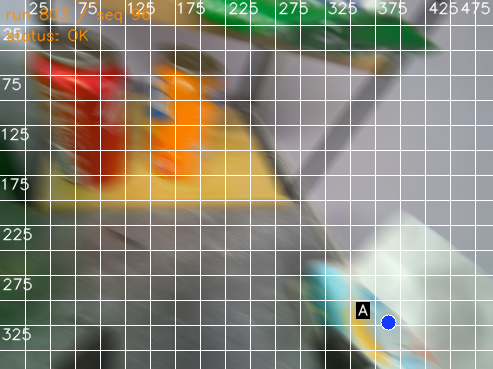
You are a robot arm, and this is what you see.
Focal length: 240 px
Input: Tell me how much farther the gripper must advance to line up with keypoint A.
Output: Approximately 0.057 meters.
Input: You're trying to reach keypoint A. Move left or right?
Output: Right.
